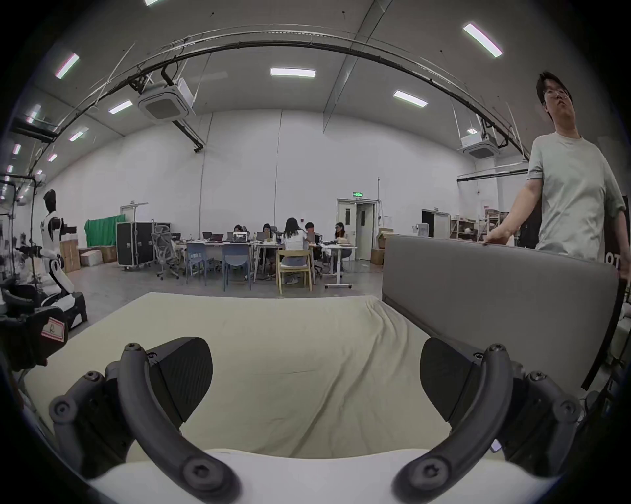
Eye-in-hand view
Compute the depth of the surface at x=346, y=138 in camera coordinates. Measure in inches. Approximately 234.6in
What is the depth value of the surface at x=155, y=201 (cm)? Approximately 499.2cm
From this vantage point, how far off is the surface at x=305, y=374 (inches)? Approximately 23.5in
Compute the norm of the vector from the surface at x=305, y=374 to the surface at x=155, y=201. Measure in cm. Approximately 758.0cm
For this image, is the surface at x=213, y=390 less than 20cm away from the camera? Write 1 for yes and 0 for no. 0
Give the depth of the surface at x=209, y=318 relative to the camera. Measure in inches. Approximately 38.2in
